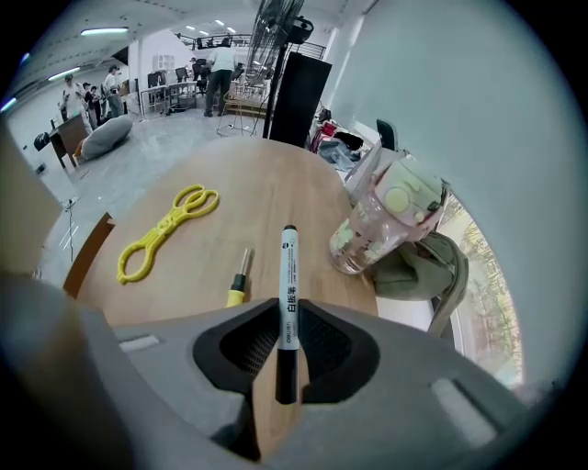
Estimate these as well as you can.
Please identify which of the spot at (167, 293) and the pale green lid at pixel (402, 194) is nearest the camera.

the pale green lid at pixel (402, 194)

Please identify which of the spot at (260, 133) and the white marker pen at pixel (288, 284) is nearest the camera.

the white marker pen at pixel (288, 284)

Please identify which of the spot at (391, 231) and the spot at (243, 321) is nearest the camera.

the spot at (243, 321)

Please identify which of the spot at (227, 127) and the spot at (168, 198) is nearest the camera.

the spot at (168, 198)

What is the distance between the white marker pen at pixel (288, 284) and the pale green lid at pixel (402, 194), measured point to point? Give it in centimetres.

~13.7 cm

